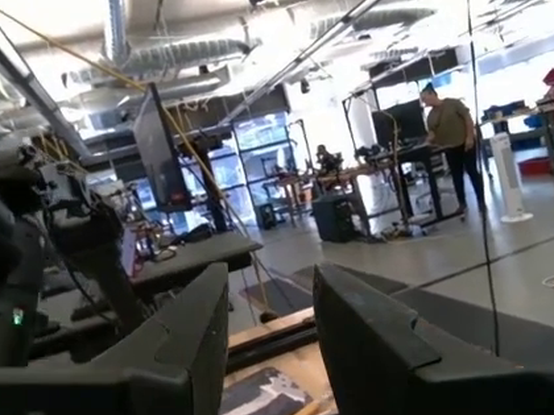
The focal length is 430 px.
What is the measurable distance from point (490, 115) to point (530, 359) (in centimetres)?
409.1

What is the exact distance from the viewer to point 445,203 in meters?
4.825

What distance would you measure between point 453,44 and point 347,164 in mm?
2012

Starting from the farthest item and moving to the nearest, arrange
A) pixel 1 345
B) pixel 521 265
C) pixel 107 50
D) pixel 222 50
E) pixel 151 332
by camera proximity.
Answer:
pixel 222 50
pixel 107 50
pixel 521 265
pixel 1 345
pixel 151 332

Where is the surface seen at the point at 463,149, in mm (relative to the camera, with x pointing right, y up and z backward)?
(1850, 582, -4454)

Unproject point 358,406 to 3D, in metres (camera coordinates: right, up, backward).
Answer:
(0.016, -0.039, -0.085)

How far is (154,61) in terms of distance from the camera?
436.9cm

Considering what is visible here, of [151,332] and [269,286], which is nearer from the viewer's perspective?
[151,332]

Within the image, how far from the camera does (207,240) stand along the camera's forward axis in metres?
1.475

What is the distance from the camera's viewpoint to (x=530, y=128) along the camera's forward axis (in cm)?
534.7

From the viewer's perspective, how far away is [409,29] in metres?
5.376

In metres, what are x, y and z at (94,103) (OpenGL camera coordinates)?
(-2.169, 1.237, -4.859)

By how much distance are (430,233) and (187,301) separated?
4742 mm

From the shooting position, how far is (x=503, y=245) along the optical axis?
12.133ft

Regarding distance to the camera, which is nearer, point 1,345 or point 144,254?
point 1,345

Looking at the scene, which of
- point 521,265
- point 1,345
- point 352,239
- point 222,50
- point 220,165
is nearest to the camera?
point 1,345

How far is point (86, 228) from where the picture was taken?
1.833 feet

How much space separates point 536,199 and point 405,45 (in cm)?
238.9

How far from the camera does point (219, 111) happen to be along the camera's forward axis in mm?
5470

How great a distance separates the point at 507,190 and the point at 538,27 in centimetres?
241.5

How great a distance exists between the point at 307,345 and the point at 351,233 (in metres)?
4.232

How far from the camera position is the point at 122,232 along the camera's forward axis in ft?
1.987
